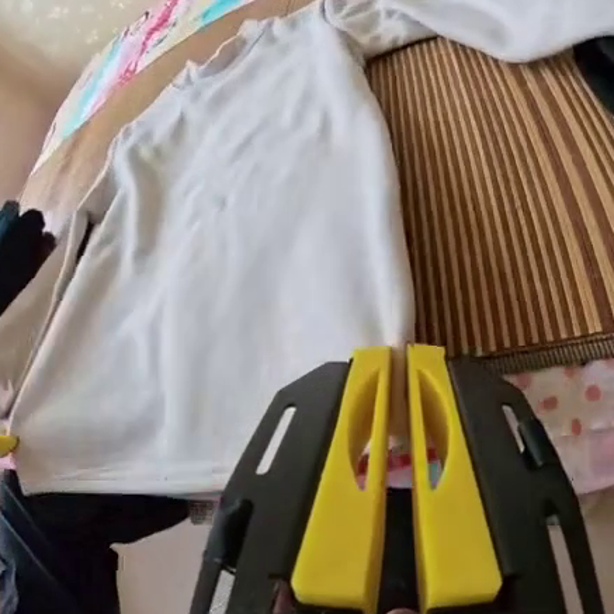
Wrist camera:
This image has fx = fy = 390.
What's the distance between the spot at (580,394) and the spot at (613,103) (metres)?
0.242 metres
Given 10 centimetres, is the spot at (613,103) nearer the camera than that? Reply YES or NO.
NO
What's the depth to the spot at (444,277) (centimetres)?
27.4 centimetres
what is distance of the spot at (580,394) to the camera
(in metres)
0.201 metres
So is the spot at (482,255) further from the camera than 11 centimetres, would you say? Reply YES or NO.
YES
